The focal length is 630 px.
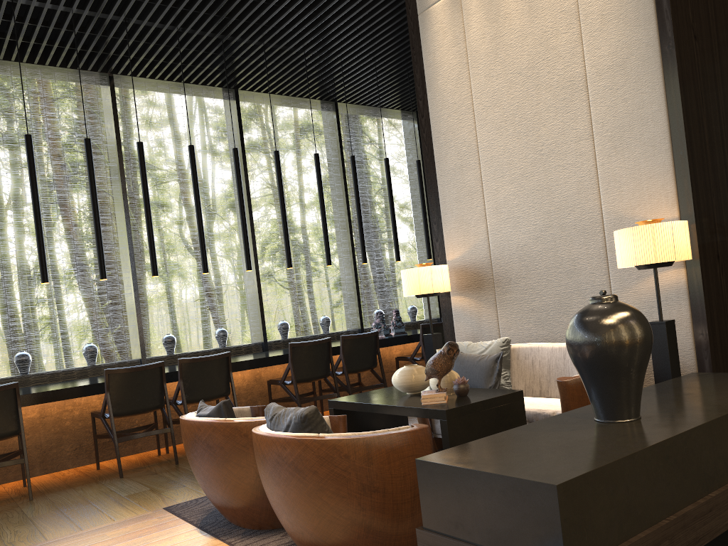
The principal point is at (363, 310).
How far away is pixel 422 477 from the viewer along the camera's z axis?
6.94 ft

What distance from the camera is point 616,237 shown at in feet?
11.4

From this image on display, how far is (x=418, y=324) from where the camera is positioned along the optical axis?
9377 millimetres

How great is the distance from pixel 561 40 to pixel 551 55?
0.10 meters

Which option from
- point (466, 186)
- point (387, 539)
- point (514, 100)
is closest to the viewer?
point (387, 539)

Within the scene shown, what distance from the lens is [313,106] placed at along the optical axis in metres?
8.53

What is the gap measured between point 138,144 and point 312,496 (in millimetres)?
4546

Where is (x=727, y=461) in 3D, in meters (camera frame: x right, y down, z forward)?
(1.30, 0.54, 2.25)

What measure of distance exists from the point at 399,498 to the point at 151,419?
3.93 metres

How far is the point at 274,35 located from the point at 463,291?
345 centimetres

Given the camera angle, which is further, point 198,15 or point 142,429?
point 198,15

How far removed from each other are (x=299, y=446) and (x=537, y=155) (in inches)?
114

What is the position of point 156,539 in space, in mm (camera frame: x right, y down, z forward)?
(-1062, 1173, 3215)

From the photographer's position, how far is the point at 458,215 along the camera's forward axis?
16.3ft

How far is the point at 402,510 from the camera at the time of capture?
241cm

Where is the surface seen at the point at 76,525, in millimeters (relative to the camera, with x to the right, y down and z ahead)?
(-1659, 1243, 3630)

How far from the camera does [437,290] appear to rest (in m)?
4.79

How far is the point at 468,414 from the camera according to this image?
3115 millimetres

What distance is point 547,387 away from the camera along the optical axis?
4.05m

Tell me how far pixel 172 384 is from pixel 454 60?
3747mm

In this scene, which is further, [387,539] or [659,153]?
[659,153]

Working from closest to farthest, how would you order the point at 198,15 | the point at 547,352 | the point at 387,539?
the point at 387,539 → the point at 547,352 → the point at 198,15

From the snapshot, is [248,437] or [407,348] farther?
[407,348]
